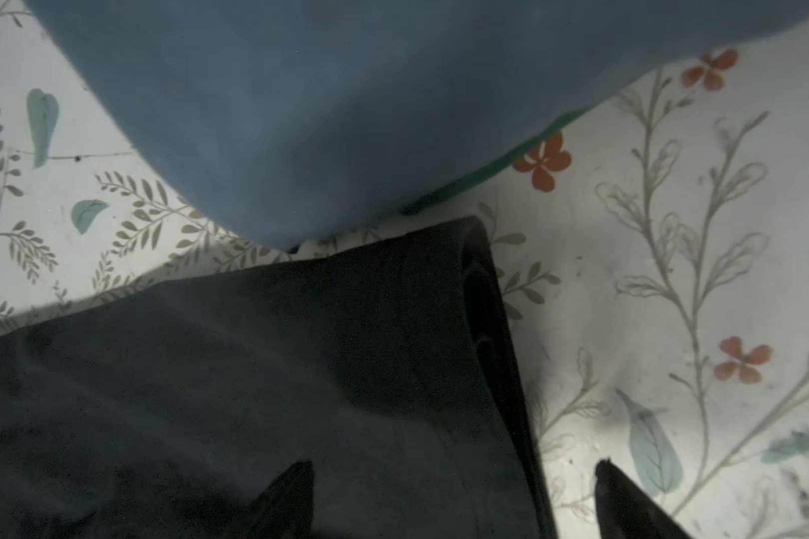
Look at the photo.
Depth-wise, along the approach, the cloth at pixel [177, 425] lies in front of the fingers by 40 millimetres.
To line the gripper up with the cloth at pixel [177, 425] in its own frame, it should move 112 millimetres left and 21 millimetres down.
